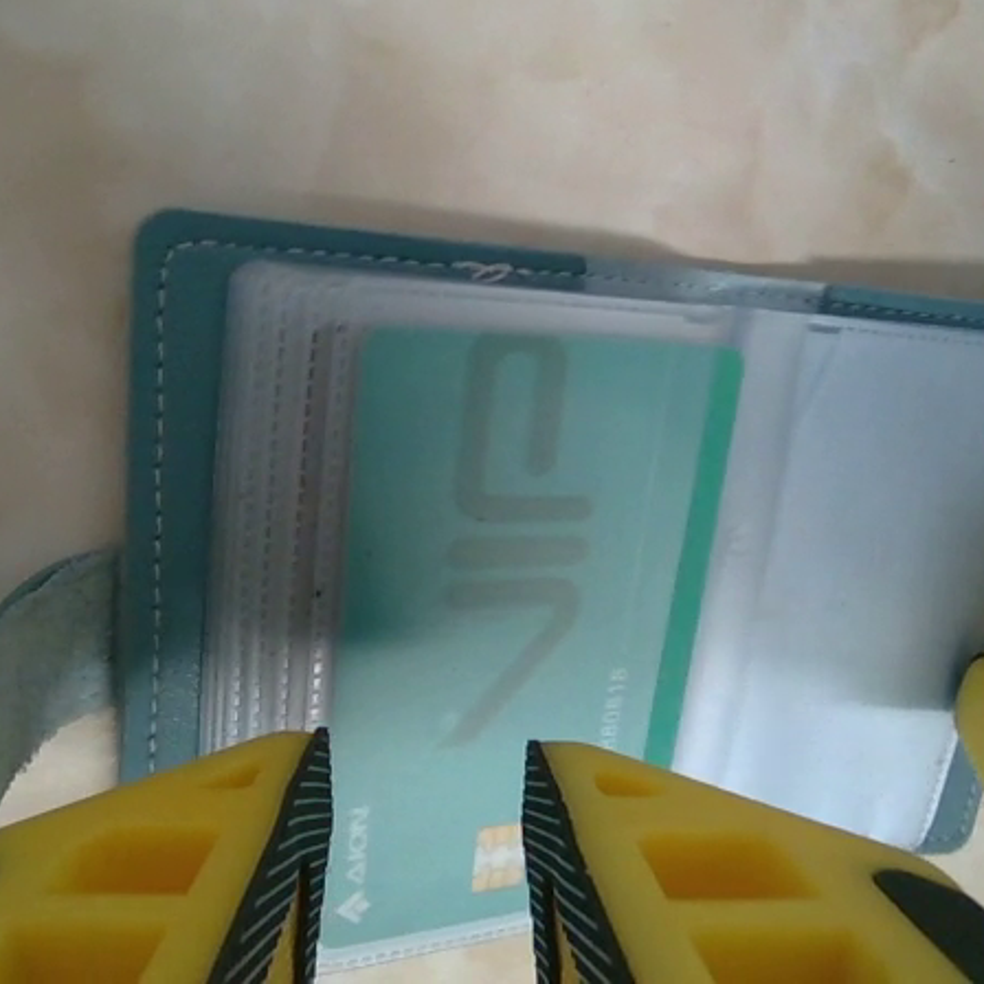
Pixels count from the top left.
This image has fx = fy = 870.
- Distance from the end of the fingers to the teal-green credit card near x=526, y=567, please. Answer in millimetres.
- About 34mm
